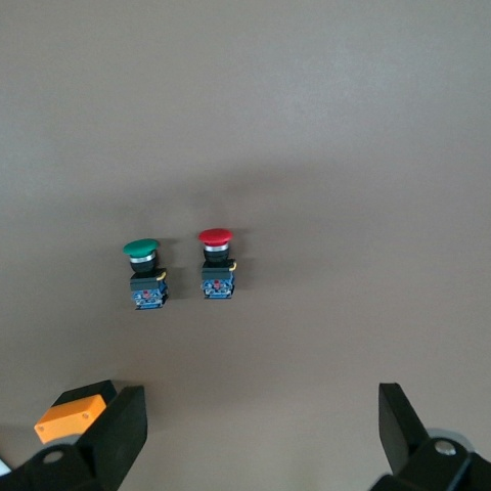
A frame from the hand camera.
Does a leftward nudge carry the orange box at (x=69, y=418) away from the centre or toward the centre of the image?
Away from the centre
Which way does the red button at (x=215, y=237) slide in the picture if it's pulled toward the green-capped button at (x=141, y=248), right or left?
Left
Going by the picture, should the green-capped button at (x=141, y=248) be shifted right or left to make it less off-centre?
Right
